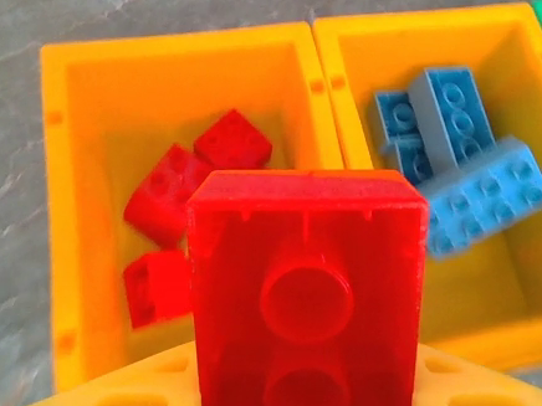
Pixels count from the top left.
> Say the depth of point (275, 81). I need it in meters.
0.247 meters.
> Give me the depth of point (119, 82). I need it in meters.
0.224 meters.
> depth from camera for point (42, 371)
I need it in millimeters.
247 millimeters.
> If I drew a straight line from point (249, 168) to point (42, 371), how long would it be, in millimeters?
143 millimeters.
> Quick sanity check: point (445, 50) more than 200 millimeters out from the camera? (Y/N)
Y.
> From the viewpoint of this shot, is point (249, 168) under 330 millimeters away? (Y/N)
Y.
